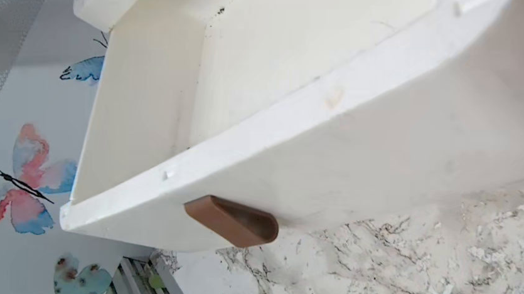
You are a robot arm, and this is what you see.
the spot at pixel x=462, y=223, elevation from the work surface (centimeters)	0.0
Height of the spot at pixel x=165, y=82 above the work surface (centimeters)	18.8
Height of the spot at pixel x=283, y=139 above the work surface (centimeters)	22.2
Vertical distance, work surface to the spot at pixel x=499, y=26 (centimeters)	22.0
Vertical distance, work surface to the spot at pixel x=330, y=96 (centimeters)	22.3
